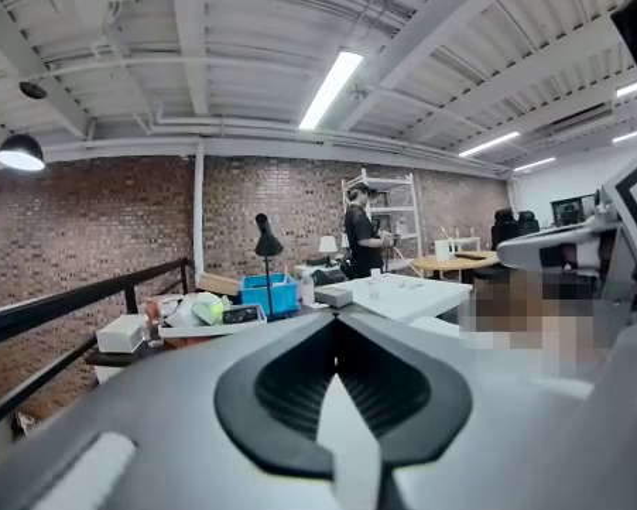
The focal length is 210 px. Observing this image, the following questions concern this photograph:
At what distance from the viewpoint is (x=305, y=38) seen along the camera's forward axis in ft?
4.493

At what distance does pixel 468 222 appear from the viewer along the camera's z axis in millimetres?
4391

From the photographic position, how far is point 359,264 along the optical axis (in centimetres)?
204.2

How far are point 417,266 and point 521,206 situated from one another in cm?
504.8

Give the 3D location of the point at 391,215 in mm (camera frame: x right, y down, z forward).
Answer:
(1299, -673, 3598)

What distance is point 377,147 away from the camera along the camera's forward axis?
3280 mm

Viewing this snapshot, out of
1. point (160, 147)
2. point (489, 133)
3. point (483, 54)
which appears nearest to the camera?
point (483, 54)

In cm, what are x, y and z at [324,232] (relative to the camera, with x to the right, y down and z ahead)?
(8.5, -33.6, 319.7)

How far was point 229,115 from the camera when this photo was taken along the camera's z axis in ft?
8.197

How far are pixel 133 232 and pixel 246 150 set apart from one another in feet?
6.198

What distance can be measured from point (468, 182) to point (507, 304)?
11.831ft

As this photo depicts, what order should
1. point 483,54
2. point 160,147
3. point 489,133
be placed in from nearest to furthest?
point 483,54
point 160,147
point 489,133

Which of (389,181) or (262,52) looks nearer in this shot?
(262,52)

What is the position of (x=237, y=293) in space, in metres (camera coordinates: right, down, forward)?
(-0.427, 0.212, 1.131)

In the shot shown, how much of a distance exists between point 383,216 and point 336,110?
1.891m

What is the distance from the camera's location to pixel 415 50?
1184 millimetres

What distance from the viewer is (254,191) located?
9.264 feet

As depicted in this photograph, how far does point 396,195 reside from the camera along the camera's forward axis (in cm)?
363.3

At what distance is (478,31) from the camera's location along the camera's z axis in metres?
1.062

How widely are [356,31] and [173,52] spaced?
5.889 ft

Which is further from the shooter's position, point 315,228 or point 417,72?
point 315,228

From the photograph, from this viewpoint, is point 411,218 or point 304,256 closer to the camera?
point 304,256

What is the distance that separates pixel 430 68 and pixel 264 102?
2162 mm
